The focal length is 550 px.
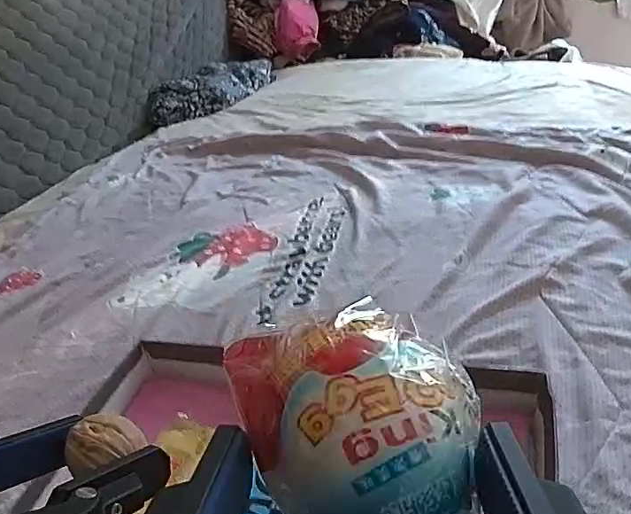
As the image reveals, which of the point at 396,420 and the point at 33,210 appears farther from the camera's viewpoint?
the point at 33,210

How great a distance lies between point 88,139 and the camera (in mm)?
1079

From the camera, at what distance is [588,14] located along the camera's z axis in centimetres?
214.8

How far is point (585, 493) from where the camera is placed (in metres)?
0.26

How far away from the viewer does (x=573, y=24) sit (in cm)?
219.3

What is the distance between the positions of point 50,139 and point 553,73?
1.15 meters

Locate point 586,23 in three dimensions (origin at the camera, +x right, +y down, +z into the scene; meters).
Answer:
(1.244, -1.131, 2.172)

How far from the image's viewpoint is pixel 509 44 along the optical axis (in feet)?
7.26

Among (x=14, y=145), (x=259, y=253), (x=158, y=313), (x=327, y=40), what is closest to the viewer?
(x=158, y=313)

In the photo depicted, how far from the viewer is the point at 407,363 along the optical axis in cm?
11.2

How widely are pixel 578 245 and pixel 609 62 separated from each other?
2.28 m

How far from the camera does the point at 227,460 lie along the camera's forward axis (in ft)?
0.34

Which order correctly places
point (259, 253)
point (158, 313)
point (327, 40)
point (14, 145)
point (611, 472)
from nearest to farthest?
point (611, 472) → point (158, 313) → point (259, 253) → point (14, 145) → point (327, 40)

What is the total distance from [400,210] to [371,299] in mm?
163

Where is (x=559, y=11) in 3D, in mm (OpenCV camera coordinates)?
(1097, -1160, 2157)

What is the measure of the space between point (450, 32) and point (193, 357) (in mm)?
1919

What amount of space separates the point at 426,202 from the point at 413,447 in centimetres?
51.3

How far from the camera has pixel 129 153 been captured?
938 mm

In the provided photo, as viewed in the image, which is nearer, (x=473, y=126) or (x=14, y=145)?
(x=473, y=126)

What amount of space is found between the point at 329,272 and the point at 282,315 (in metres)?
0.07

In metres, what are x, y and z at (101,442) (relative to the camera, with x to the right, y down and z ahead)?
(-0.079, 0.065, 0.178)

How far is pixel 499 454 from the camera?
0.319ft
